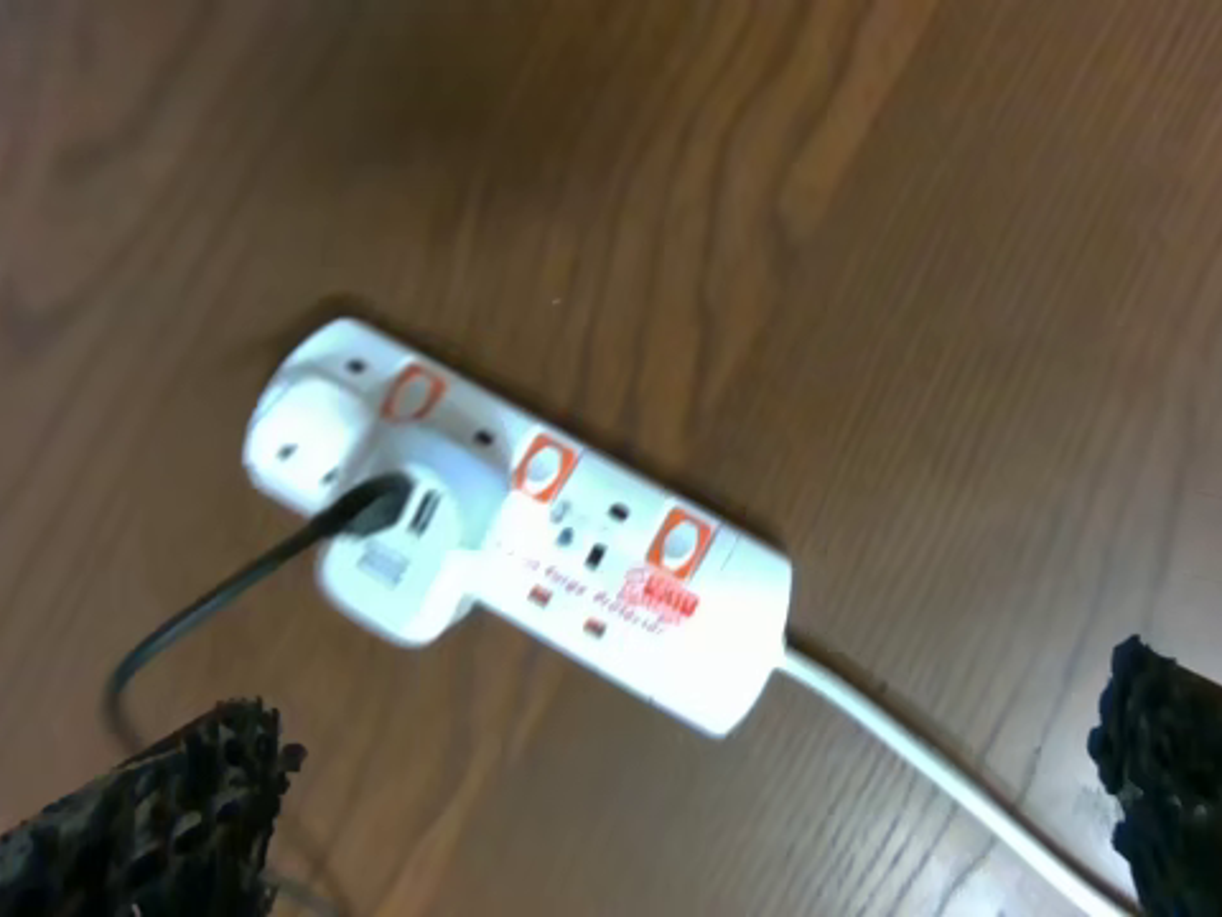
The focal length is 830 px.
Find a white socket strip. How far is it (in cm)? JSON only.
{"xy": [543, 536], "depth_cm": 28.6}
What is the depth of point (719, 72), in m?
0.296
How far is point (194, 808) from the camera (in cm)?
8.1
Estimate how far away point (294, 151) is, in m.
0.321
